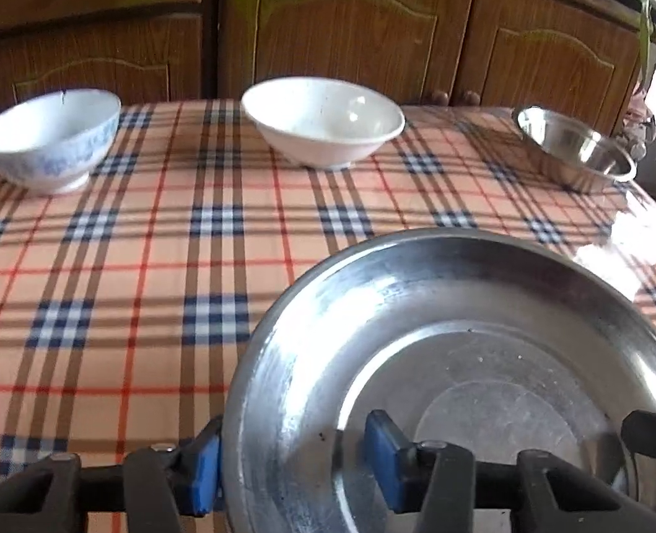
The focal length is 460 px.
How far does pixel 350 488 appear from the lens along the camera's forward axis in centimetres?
15.3

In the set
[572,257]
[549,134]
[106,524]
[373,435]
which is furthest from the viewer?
[549,134]

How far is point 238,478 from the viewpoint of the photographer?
118 millimetres

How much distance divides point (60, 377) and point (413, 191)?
33.5cm

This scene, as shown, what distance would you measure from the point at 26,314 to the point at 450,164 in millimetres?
418

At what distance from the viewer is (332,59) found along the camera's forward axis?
0.67 m

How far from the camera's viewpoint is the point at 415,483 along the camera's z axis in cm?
10.0

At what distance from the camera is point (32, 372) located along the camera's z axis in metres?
0.23

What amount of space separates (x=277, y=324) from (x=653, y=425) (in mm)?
159

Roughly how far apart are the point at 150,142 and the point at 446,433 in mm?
411

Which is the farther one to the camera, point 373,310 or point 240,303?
point 240,303

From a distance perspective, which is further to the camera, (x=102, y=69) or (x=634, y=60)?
(x=634, y=60)

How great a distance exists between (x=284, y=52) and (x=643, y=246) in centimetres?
55.9

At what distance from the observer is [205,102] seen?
0.53 metres

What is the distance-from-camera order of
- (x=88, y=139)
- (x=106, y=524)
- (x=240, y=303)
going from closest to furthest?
(x=106, y=524), (x=240, y=303), (x=88, y=139)

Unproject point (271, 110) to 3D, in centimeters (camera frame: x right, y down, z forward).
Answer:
(-5.6, -16.1, 45.3)

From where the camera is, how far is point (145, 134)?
459mm

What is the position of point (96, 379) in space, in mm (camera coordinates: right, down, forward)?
(-131, 62, 233)

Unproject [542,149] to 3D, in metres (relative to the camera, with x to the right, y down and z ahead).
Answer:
(0.242, -0.137, 0.474)

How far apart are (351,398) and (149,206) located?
0.26 m

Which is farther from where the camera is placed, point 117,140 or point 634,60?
point 634,60

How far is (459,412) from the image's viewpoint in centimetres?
17.7

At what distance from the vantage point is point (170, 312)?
278 mm
